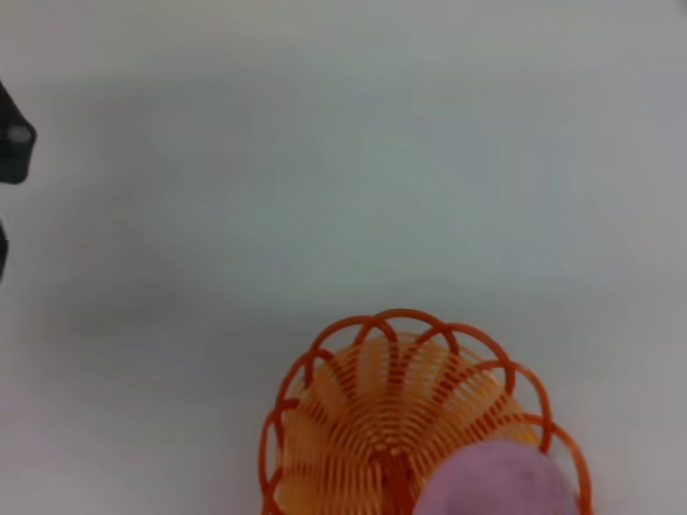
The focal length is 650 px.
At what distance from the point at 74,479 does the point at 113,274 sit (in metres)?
0.095

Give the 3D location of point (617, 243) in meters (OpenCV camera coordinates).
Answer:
(0.145, -0.009, 0.355)

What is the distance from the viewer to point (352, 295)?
322 millimetres

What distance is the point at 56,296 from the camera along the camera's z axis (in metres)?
0.306

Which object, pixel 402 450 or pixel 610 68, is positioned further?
pixel 610 68

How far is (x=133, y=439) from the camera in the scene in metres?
0.277

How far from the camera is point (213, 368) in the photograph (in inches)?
11.65

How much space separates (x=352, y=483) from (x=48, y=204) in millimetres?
204

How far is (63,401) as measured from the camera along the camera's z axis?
0.924 ft

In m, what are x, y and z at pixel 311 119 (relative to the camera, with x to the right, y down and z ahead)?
(-0.022, -0.081, 0.377)

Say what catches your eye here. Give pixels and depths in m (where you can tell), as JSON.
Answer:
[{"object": "basket", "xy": [354, 420], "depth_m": 0.279}, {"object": "peach", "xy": [496, 484]}]

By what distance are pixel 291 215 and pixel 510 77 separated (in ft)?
0.573

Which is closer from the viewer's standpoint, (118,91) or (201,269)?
(201,269)

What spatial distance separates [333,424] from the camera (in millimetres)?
274

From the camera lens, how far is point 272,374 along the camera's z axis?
0.297 m

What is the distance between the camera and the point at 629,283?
0.343 meters

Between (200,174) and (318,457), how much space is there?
16.6 cm

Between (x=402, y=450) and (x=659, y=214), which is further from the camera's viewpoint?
(x=659, y=214)
